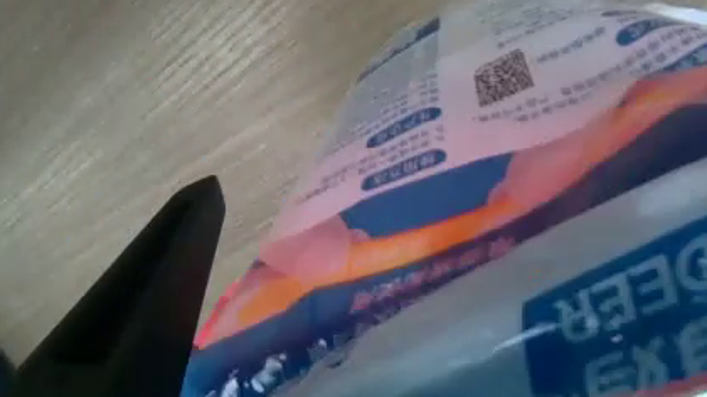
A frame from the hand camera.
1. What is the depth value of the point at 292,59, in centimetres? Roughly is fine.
24 centimetres
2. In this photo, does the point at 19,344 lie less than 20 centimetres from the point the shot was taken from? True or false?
false
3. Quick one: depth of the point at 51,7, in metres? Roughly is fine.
0.27 metres
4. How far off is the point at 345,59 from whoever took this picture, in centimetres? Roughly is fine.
24 centimetres
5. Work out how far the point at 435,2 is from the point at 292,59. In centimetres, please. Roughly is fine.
7 centimetres
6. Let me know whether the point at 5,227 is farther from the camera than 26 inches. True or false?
false
